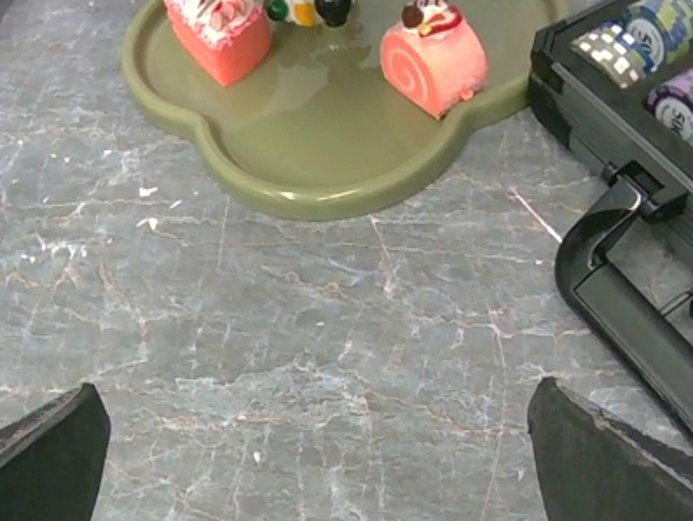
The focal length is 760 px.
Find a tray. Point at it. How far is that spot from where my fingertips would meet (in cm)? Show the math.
Where the fingertips would meet: pixel (316, 402), depth ≈ 15.0 cm
Tray: pixel (320, 147), depth ≈ 43.5 cm
Forward = object depth - fingertip depth = 43.5 - 15.0 = 28.5 cm
Right of the fingertips ≈ -0.1 cm
Down from the fingertips ≈ -11.4 cm
Straight-line distance = √(forward² + right² + down²) = √(28.5² + (-0.1)² + (-11.4)²) = 30.7 cm
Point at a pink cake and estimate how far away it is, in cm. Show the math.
Position in the image: (433, 60)
Edges: (401, 14), (461, 100)
Size in the image = √((461 - 401)² + (100 - 14)²) = 105 px
Actual size ≈ 5.6 cm
Distance = focal length · actual size / size in the image = 760 · 5.6 / 105 = 40.5 cm
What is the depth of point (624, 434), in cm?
11.3
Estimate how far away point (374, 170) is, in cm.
41.8
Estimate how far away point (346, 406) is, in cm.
35.6
